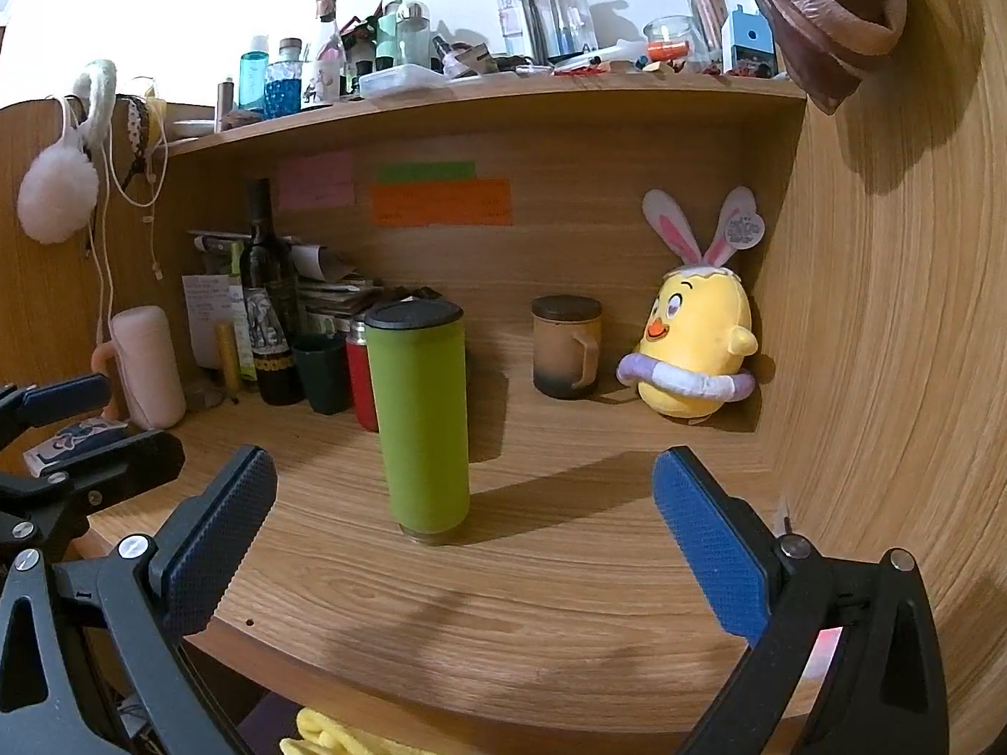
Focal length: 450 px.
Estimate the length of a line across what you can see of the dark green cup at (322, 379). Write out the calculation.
True span ≈ 10.1 cm
Edge pixels: (317, 335), (326, 414)
Apparent span = √((326 - 317)² + (414 - 335)²) = 80 px
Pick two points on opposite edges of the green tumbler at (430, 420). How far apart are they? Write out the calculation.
True span ≈ 5.9 cm
Edge pixels: (378, 424), (466, 418)
Apparent span = √((466 - 378)² + (424 - 418)²) = 88 px
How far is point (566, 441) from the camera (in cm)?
45.9
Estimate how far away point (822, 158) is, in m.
0.256
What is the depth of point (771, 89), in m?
0.272
